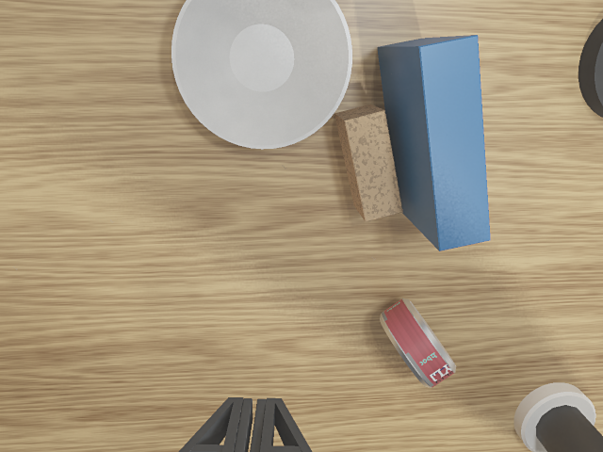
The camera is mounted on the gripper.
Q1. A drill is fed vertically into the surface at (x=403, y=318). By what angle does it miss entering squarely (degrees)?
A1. Roughly 71°

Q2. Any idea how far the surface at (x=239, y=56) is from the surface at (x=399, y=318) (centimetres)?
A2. Roughly 27.6cm

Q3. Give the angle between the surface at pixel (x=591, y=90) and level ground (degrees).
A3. Roughly 89°

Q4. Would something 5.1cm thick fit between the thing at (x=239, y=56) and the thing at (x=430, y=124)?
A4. No

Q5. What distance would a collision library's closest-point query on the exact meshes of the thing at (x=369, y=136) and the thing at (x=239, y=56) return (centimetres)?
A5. Roughly 0.9cm

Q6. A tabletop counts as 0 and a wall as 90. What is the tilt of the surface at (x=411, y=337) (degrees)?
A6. Roughly 45°

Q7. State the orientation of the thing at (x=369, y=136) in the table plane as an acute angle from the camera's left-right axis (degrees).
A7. Roughly 77°

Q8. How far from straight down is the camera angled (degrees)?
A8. Roughly 20°

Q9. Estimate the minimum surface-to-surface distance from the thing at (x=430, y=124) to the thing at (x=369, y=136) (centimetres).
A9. Roughly 0.8cm

